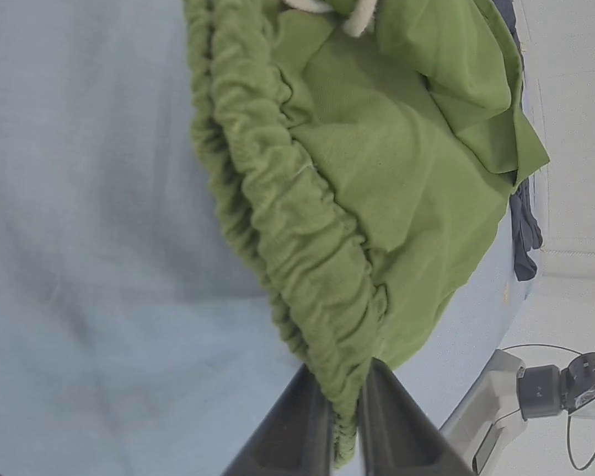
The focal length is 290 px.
distance camera pixel (132, 372)
7.5 cm.

I need the actual distance from pixel (541, 421) to pixel (132, 372), not the on-screen one.
56.1 cm.

Along the viewing direction, how far away is pixel (541, 421)?
31.6 cm.

Tell me the distance from the camera to pixel (132, 307).
7.5 cm.

Compute the depth of pixel (181, 364) in camera coordinates.
8.5 cm.

